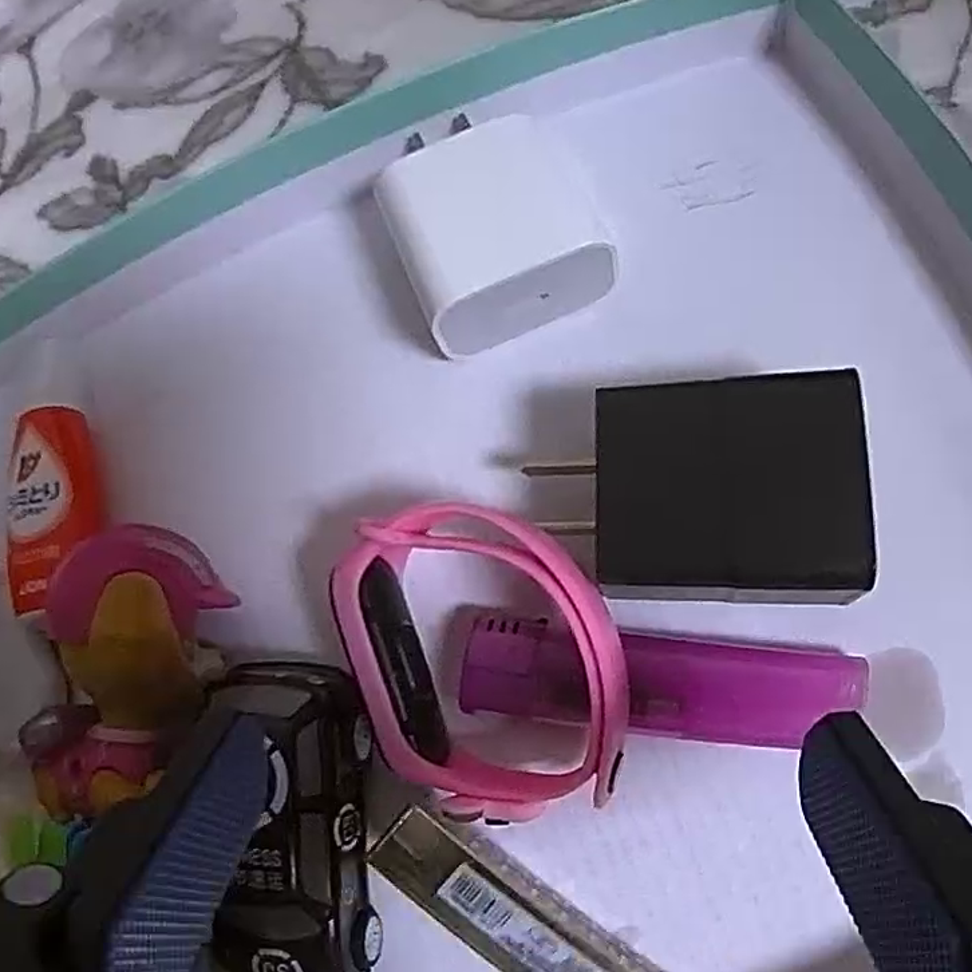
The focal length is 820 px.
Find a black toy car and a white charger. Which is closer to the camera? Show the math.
Black toy car: pixel (297, 931), depth ≈ 13.7 cm
White charger: pixel (506, 248), depth ≈ 16.1 cm
Comparison: 13.7 < 16.1
Answer: black toy car
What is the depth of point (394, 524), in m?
0.151
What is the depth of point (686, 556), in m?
0.140
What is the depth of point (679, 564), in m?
0.140
